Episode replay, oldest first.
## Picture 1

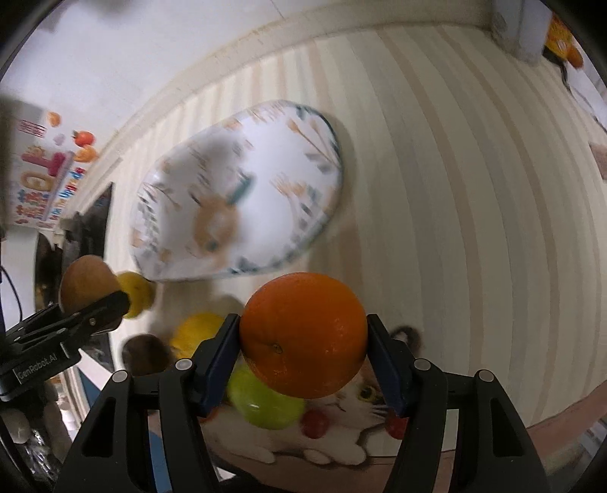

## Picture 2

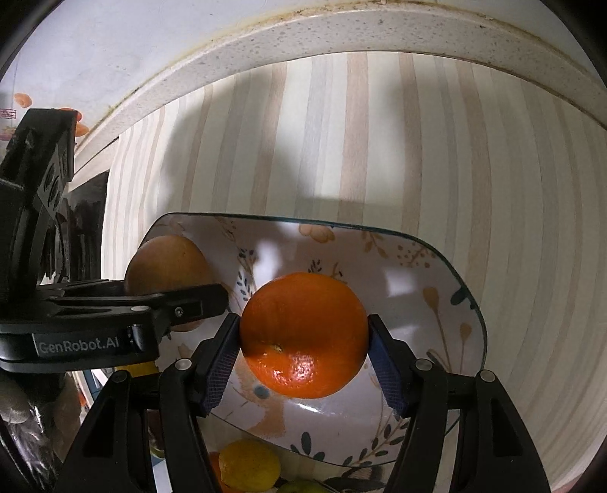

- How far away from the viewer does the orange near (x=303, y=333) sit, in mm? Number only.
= 90
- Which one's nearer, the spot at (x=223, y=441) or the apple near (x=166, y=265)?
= apple near (x=166, y=265)
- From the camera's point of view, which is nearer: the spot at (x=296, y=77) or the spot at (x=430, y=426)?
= spot at (x=430, y=426)
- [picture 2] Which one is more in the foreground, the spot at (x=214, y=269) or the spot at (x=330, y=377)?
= spot at (x=330, y=377)
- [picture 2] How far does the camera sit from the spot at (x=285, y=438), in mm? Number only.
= 135
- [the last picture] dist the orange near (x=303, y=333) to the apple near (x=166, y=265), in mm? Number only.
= 88
